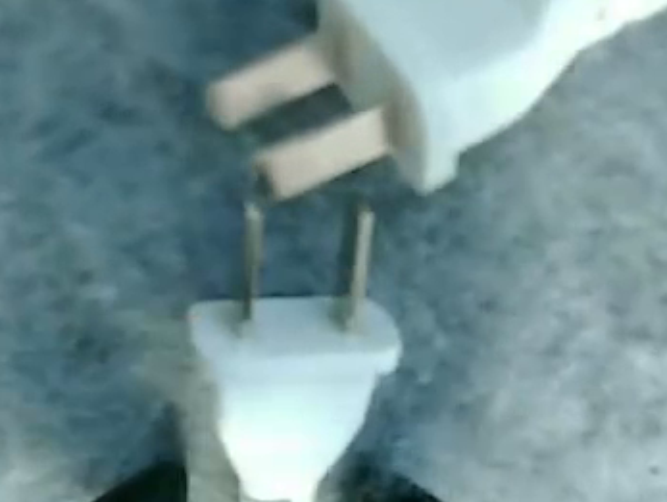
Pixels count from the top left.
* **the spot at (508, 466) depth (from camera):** 11 cm
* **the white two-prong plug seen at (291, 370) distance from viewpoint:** 10 cm
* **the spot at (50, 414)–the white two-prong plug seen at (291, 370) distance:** 3 cm
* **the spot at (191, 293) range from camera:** 10 cm
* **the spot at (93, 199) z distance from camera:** 10 cm
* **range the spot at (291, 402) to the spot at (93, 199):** 3 cm
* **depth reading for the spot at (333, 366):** 10 cm
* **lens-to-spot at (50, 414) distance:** 11 cm
